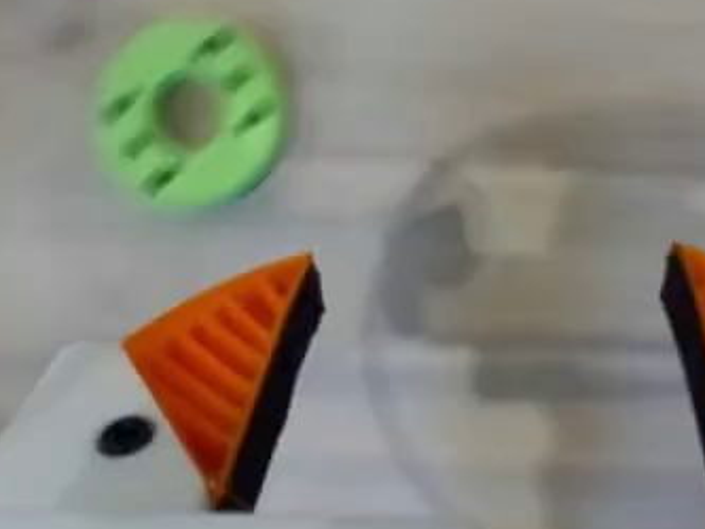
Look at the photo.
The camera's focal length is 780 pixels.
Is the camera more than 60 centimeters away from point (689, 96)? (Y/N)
N.
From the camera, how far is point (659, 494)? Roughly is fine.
The distance between the camera and point (659, 494) comes out to 39 centimeters.
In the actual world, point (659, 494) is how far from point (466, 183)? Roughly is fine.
The Euclidean distance from point (659, 494) to point (466, 183) measures 19 centimeters.
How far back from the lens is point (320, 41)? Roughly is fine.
The z-distance from the camera to point (320, 41) is 39 centimeters.
